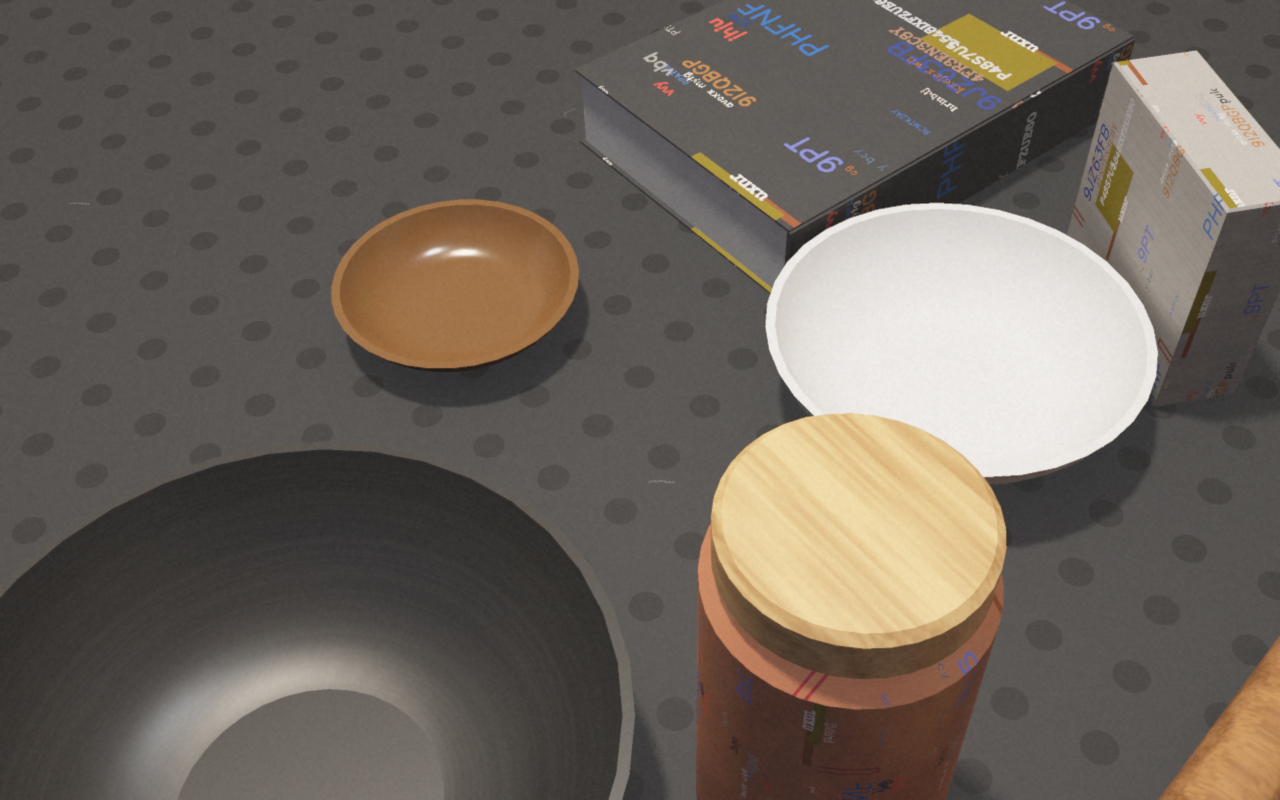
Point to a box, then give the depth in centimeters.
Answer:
[1185, 217], 41.6 centimeters

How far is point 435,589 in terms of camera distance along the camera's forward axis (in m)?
0.392

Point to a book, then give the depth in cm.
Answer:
[840,110], 51.4 cm

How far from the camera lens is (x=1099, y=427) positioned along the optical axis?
426mm

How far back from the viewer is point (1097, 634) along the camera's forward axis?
0.398 metres

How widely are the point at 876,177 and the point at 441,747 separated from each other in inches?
9.84

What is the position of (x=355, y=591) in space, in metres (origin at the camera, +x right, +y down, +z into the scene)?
(-0.083, 0.056, 0.397)

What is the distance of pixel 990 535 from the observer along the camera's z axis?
0.874ft

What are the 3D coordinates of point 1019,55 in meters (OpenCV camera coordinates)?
(0.149, -0.135, 0.535)

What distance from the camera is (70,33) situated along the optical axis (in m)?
0.628

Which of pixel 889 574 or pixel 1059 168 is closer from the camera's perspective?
pixel 889 574

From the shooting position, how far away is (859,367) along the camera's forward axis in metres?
0.467

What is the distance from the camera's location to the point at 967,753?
37.4cm

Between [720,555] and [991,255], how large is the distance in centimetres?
25.4

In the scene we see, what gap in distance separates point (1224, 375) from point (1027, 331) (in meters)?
0.065

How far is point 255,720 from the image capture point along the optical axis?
382mm

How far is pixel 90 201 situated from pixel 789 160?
279 millimetres

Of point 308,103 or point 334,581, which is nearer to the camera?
point 334,581
